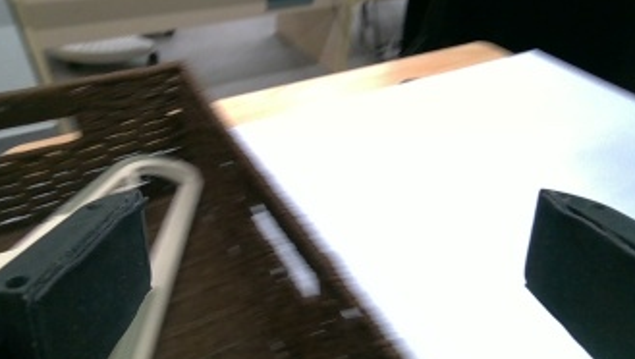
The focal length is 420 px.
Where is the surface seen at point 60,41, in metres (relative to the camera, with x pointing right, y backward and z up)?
(-0.783, -1.229, 0.421)

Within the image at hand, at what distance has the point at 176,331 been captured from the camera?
0.280 metres

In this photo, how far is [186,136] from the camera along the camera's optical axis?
36.3 cm

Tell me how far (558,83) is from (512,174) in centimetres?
27.5

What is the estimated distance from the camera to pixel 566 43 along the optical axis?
1.193 metres

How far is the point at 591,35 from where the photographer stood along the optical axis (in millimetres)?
1126

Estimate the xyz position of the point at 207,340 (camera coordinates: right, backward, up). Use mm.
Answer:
(-74, -277, -109)

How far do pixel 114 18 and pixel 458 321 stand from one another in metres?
1.355

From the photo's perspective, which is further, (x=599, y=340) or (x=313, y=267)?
(x=313, y=267)

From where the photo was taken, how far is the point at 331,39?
1.844 meters

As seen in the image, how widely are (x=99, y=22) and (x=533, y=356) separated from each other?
1.404 metres

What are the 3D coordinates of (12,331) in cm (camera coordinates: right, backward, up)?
(-4.3, -5.6, -2.1)

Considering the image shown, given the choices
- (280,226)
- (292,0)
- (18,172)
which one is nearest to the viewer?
(280,226)

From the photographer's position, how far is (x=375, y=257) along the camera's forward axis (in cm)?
35.4

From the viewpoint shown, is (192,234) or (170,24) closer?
(192,234)

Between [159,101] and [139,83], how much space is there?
0.074 feet

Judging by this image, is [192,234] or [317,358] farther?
[192,234]

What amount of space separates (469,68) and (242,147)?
1.695 ft

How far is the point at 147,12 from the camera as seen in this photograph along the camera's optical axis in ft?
4.315

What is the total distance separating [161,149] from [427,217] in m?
0.252

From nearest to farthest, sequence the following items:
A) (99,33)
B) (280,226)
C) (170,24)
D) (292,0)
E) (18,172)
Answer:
(280,226)
(18,172)
(99,33)
(170,24)
(292,0)

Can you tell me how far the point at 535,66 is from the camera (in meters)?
0.689

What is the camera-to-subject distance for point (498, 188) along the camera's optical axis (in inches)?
17.35
